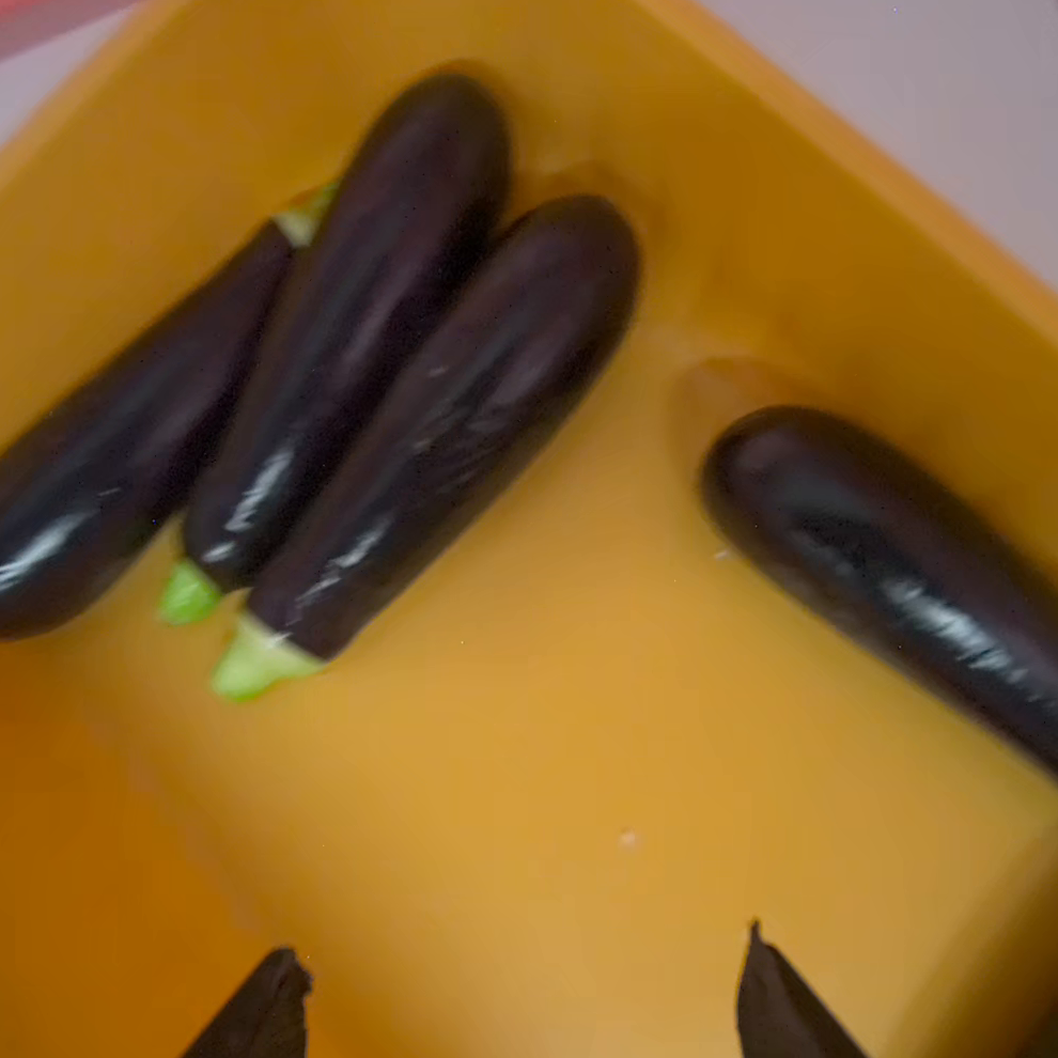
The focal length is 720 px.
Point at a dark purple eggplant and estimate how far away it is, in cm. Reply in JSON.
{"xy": [851, 527], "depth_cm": 16.4}
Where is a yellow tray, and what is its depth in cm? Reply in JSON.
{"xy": [594, 762], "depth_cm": 19.8}
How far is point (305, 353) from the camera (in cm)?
18.7
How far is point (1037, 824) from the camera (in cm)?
18.0
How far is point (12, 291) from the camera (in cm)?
18.8
